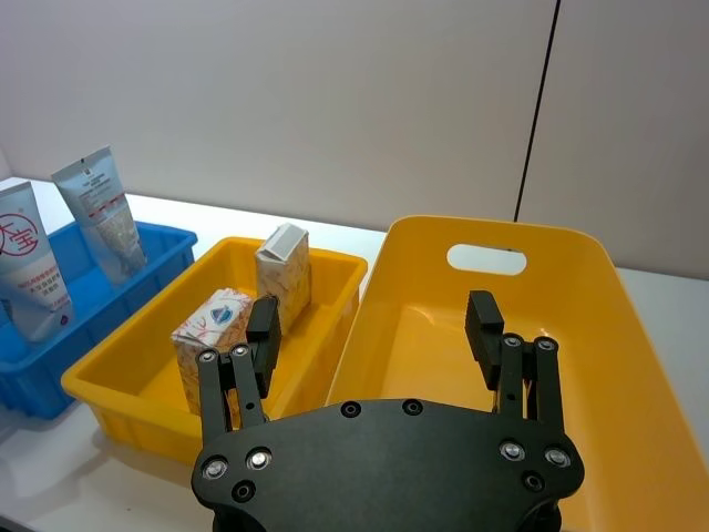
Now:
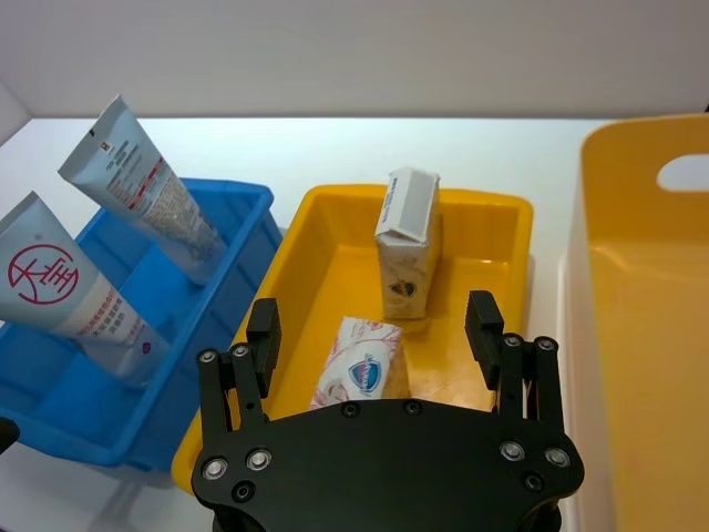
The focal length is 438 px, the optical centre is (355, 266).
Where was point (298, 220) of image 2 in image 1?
[210, 253]
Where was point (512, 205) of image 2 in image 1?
[355, 261]
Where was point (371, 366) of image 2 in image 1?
[226, 311]
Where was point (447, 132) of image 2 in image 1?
[340, 233]
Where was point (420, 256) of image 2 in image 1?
[282, 273]
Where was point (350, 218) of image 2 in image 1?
[250, 265]
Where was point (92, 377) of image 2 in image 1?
[2, 351]
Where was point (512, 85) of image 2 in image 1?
[388, 209]
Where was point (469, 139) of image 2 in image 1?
[355, 239]
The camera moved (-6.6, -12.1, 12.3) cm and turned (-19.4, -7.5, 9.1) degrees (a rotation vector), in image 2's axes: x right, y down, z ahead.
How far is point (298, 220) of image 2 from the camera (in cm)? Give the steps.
Same point in image 1: (210, 253)
Lens distortion: small
Without the rotation = (210, 253) rotated by (19.4, 7.5, -9.1) degrees = (253, 121)
Parallax in y = 121 - 220 = -99 px
Pixels from centre = 121 - 266 = -145 px
Depth = (focal length * move down - pixels from centre * move ahead) / parallax = (438 * (-12.1) - (-145) * 12.3) / (-99) = (-5299.8 - (-1783.5)) / (-99) = -3516.3 / (-99) = 35.5 cm
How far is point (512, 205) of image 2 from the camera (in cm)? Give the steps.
Same point in image 1: (355, 261)
Lens distortion: small
Without the rotation = (355, 261) rotated by (19.4, 7.5, -9.1) degrees = (402, 101)
Parallax in x = 402 - 512 = -110 px
Pixels from centre = 402 - 355 = 47 px
Depth = (focal length * move right - pixels from centre * move ahead) / parallax = (438 * (-6.6) - 47 * 12.3) / (-110) = (-2890.8 - 578.1) / (-110) = -3468.9 / (-110) = 31.5 cm
